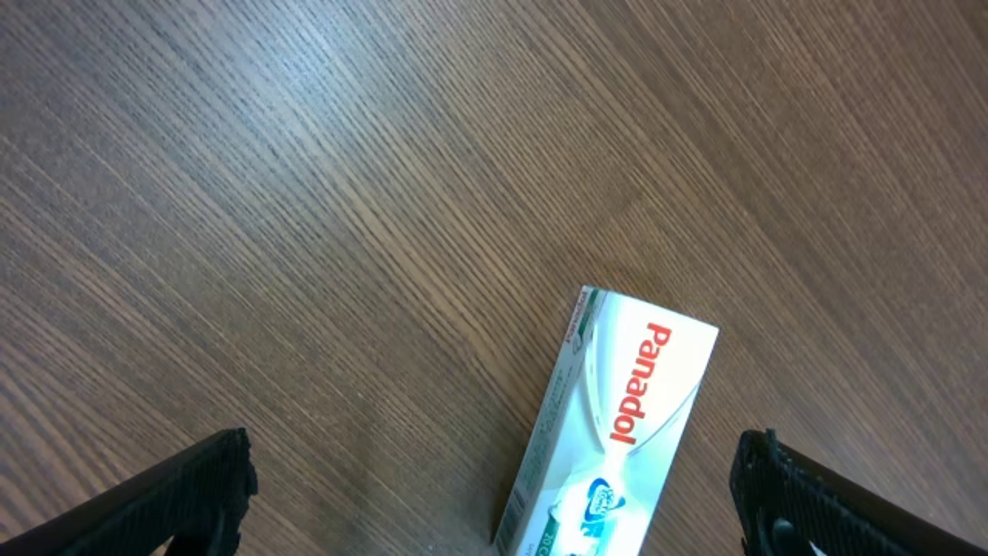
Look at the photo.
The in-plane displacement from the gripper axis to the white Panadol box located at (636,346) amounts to 0.054 m to the right and 0.034 m down.
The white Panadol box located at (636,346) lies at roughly 0.190 m from the camera.
